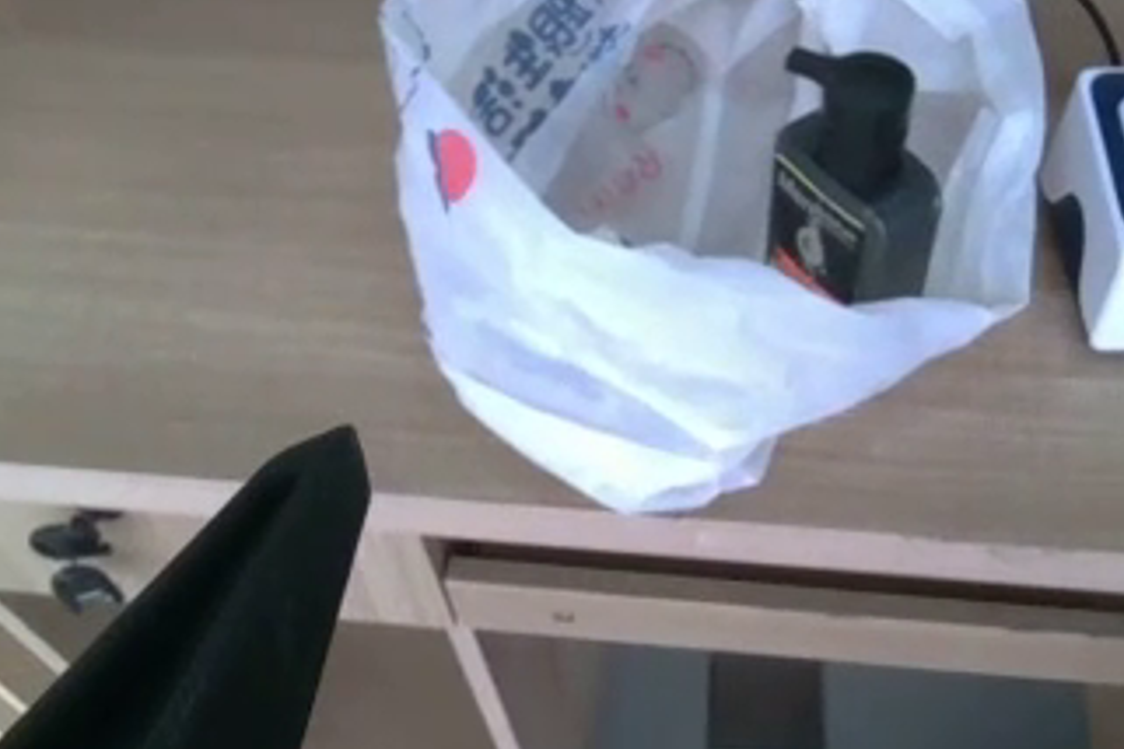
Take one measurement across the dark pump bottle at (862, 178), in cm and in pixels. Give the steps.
Real span ≈ 6.1 cm
Opposite edges: (774, 170), (934, 185)
Span in pixels = √((934 − 774)² + (185 − 170)²) = 161 px
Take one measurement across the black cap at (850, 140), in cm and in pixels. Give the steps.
Real span ≈ 4.3 cm
Opposite edges: (850, 57), (850, 187)
Span in pixels = 187 − 57 = 130 px
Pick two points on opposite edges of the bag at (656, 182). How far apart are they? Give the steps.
Real span ≈ 26.5 cm
Opposite edges: (400, 207), (1041, 145)
Span in pixels = √((1041 − 400)² + (207 − 145)²) = 644 px
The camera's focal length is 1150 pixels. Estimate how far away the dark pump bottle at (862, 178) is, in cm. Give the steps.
Depth = focal length × real span ÷ span in pixels = 1150 × 6.1 ÷ 161 = 43.6 cm
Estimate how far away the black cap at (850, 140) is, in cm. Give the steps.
Depth = focal length × real span ÷ span in pixels = 1150 × 4.3 ÷ 130 = 38.0 cm
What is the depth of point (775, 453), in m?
0.465
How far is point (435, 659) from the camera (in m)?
1.049
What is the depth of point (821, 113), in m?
0.418
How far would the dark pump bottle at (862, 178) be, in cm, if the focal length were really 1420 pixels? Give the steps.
Depth = focal length × real span ÷ span in pixels = 1420 × 6.1 ÷ 161 = 53.8 cm
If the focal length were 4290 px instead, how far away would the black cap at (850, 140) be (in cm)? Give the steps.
Depth = focal length × real span ÷ span in pixels = 4290 × 4.3 ÷ 130 = 141.9 cm
